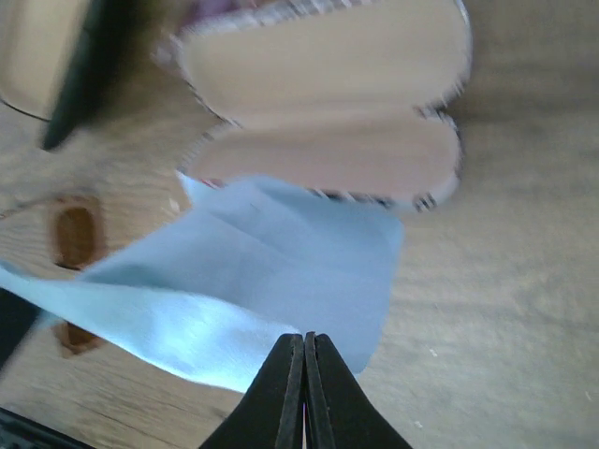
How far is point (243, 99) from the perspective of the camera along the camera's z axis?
22.9 cm

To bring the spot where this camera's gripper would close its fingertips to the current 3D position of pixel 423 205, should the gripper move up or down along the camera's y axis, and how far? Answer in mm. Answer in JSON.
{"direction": "up", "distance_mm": 43}

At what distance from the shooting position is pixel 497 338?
19.4 centimetres

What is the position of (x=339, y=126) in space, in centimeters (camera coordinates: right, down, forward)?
(2.4, -5.5, 20.7)

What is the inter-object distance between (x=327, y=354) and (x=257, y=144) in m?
0.168

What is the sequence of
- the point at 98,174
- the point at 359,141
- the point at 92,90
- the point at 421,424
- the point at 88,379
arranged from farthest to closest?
the point at 88,379 > the point at 98,174 > the point at 92,90 > the point at 421,424 > the point at 359,141

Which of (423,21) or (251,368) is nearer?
(251,368)

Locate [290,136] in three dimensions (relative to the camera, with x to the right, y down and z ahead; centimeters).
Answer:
(-0.4, -5.3, 22.0)

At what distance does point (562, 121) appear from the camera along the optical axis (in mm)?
167

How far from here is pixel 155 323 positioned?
0.107 m

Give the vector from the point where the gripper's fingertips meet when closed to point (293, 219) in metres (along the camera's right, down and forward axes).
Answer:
(-0.003, -0.037, 0.065)

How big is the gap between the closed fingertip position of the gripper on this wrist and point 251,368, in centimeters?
1.5

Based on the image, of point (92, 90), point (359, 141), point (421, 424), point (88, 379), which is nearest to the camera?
point (359, 141)

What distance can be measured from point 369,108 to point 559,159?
96mm

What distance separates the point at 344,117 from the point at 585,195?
0.123 meters

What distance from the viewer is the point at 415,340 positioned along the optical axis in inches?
8.45

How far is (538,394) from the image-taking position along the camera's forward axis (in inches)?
7.42

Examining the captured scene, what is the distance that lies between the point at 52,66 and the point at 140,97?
3.75 inches

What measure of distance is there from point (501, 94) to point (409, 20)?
0.059m

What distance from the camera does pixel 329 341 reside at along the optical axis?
0.087 m

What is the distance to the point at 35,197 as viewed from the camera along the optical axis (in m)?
0.378

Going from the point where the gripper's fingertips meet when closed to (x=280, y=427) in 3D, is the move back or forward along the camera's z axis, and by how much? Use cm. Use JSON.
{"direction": "back", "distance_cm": 4.0}

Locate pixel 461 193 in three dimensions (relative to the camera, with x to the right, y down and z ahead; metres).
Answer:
(0.087, -0.017, 0.192)

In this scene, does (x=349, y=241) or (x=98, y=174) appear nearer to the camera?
(x=349, y=241)

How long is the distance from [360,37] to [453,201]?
0.096 m

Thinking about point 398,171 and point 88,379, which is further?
point 88,379

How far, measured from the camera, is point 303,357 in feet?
0.267
